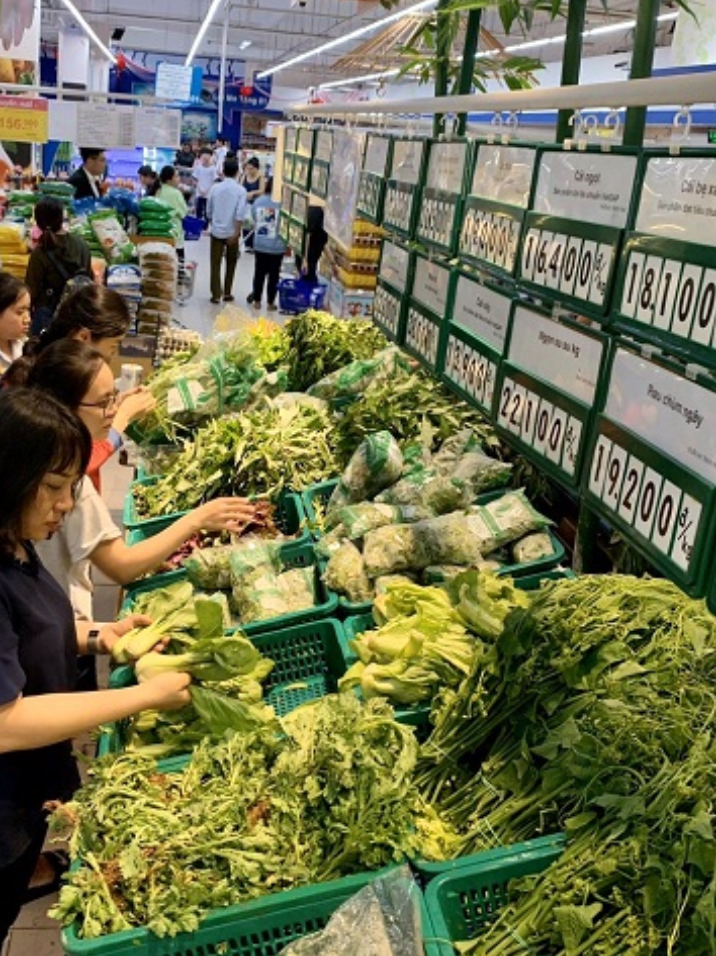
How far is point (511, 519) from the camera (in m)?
3.008
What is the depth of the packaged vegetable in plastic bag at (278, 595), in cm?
300.4
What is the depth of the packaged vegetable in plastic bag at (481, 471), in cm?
334.8
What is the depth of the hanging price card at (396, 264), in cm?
464.1
